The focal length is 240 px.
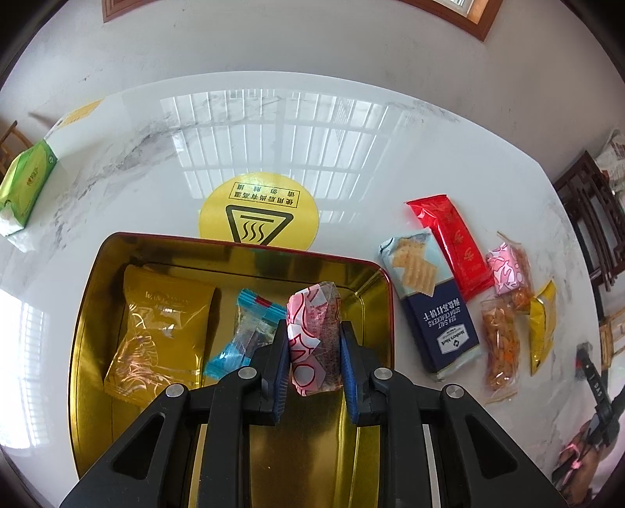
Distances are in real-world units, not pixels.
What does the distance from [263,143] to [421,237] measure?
0.182 meters

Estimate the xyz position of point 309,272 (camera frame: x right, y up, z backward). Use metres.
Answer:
(-0.002, -0.005, -0.145)

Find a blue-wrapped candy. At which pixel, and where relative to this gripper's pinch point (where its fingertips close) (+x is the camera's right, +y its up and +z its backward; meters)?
[250,328], offset (-0.035, -0.001, 0.001)

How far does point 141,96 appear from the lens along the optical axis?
260 mm

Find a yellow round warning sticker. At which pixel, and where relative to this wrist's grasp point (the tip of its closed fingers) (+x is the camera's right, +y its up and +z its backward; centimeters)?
[258, 211], offset (-4.4, 7.8, -5.9)

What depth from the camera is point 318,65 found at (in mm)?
703

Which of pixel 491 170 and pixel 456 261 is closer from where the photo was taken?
pixel 456 261

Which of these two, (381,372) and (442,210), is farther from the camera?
(442,210)

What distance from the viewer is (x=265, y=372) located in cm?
7.6

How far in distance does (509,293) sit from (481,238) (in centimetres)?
7.1

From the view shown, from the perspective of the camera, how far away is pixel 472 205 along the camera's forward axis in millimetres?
240

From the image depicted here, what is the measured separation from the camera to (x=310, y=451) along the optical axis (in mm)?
122

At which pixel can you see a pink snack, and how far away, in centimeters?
(508, 268), 17.6 centimeters

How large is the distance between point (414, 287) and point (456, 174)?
0.204m

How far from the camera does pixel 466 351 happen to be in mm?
147

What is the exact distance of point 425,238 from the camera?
7.12 inches

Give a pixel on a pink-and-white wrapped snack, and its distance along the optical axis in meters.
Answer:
(315,336), 0.099 meters

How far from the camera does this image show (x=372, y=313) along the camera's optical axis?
14.1 centimetres

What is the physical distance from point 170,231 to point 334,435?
0.197 metres

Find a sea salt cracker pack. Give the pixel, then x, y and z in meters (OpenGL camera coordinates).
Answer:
[428, 301], at (0.083, -0.027, -0.159)

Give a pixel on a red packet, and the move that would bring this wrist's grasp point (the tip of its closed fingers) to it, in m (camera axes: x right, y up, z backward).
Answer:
(453, 246), offset (0.125, 0.051, -0.057)

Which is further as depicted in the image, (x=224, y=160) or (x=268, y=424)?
(x=224, y=160)

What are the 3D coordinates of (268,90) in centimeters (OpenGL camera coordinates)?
(-6.5, 25.4, -28.0)
